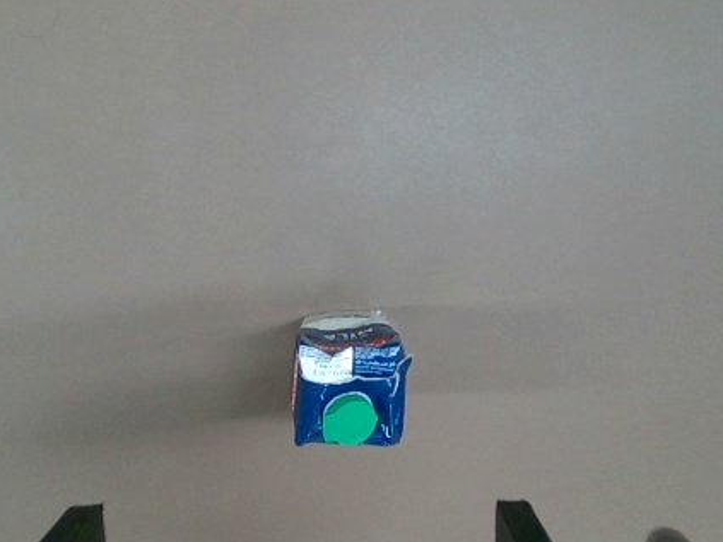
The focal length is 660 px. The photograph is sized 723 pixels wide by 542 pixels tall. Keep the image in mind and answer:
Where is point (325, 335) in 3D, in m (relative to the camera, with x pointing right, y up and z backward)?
(-0.025, -0.045, -0.460)

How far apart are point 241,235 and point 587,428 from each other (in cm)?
36.8

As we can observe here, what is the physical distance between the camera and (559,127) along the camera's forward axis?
23.33 inches

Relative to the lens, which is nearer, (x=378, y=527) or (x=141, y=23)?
(x=141, y=23)

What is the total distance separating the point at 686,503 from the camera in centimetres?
63.4

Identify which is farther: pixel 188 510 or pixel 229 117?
pixel 188 510

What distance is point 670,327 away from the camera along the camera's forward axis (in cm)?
61.5

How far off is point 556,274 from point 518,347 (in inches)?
2.97

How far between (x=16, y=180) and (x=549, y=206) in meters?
0.482

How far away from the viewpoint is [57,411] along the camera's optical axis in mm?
610

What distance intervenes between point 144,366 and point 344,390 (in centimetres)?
28.0

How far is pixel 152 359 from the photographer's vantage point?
607 millimetres

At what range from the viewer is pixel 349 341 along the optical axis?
17.09 inches

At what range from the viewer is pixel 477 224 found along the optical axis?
0.600 meters

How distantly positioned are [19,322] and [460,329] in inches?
16.02

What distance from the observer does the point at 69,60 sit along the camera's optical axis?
0.576 m

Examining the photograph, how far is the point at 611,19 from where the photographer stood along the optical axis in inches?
22.96

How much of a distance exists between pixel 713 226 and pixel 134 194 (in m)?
0.525

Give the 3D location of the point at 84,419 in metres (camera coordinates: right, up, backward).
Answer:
(-0.260, -0.140, -0.612)

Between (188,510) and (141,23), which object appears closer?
(141,23)

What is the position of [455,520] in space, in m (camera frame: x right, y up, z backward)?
(0.089, -0.238, -0.631)
